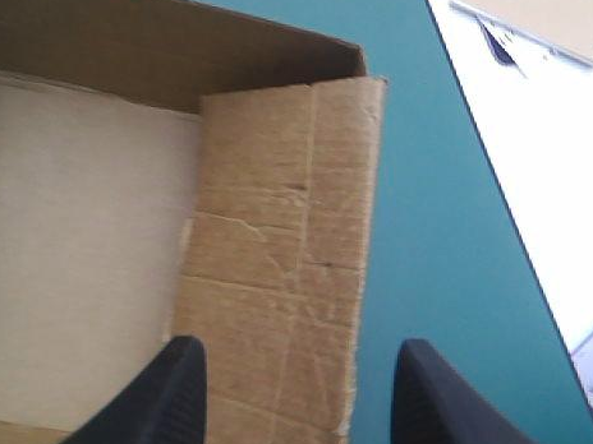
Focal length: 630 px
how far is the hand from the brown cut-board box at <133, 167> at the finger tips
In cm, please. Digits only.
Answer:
23.8
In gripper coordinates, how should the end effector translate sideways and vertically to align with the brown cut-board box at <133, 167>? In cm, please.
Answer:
8.7 to the left, then 2.1 down
